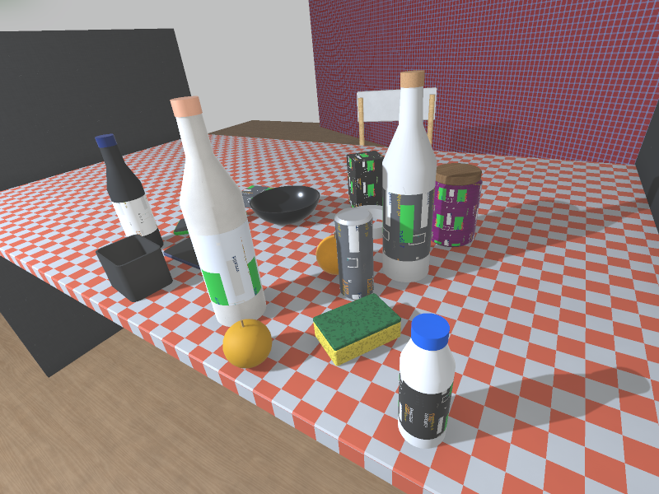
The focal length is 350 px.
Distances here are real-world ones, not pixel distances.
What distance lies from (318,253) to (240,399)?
3.051 ft

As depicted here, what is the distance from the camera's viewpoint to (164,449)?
112.0 cm

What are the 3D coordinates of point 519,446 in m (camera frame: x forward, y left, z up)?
(0.324, -0.178, -0.187)

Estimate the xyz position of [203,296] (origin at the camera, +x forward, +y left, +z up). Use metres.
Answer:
(0.566, 0.206, -0.082)

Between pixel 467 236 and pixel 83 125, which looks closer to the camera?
pixel 467 236

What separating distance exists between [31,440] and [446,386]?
1533 mm

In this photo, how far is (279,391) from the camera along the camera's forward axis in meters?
0.40

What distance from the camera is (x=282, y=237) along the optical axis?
0.72m

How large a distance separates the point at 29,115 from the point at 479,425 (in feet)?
5.22

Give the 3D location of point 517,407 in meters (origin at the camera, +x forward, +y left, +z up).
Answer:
(0.357, -0.194, -0.166)

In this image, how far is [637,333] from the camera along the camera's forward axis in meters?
0.43

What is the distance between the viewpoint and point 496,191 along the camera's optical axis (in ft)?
2.75

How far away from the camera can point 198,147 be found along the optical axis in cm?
39.2

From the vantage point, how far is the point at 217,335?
0.48 meters

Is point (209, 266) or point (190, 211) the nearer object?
point (190, 211)

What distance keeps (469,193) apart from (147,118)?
4.916 ft

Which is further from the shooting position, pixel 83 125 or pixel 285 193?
pixel 83 125

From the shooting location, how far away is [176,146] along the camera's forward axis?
1563 mm

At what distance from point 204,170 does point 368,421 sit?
32.9cm

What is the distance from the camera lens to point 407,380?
0.30 metres

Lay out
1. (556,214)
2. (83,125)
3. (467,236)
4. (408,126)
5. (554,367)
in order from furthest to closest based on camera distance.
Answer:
(83,125) > (556,214) > (467,236) > (408,126) > (554,367)

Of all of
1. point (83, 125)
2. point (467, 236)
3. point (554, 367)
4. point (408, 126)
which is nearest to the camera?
point (554, 367)

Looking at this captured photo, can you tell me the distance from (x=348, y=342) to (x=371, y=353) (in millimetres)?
44
